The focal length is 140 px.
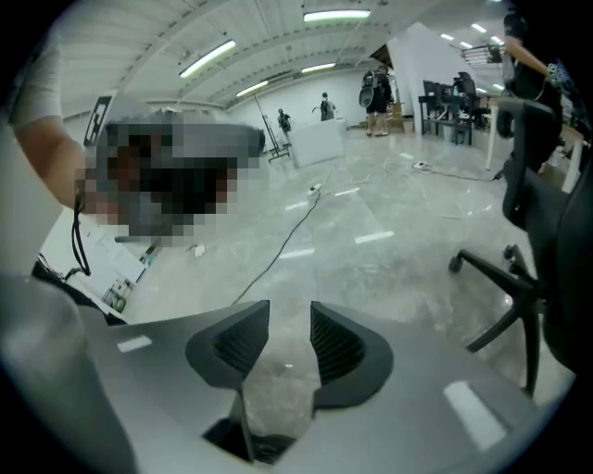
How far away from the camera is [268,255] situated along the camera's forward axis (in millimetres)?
869

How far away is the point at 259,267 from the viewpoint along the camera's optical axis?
2.675 ft

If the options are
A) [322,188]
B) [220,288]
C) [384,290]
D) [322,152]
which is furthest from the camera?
[322,152]

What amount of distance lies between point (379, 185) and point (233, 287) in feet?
4.505

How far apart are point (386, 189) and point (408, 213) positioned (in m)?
0.355

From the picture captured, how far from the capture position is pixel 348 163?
1.732m

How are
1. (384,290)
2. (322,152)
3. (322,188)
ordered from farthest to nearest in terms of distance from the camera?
(322,152) > (322,188) > (384,290)

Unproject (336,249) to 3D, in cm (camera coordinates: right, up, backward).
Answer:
(23.6, -8.8, -74.6)

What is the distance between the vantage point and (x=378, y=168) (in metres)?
1.358

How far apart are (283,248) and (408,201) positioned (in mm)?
946

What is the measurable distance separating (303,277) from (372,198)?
80.7 centimetres

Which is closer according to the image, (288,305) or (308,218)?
(288,305)

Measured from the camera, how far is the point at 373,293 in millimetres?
513

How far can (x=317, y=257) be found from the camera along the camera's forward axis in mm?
745

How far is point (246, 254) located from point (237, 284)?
0.805ft

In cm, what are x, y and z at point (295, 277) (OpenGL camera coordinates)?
(0.6, -22.4, -69.4)

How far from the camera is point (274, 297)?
63.7cm

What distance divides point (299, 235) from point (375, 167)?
129.1cm

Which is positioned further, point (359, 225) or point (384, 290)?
point (359, 225)

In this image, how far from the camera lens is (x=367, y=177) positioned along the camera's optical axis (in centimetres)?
126.4

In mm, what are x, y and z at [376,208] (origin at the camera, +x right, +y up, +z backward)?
(577, 173, -884)

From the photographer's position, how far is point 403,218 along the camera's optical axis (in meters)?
0.742
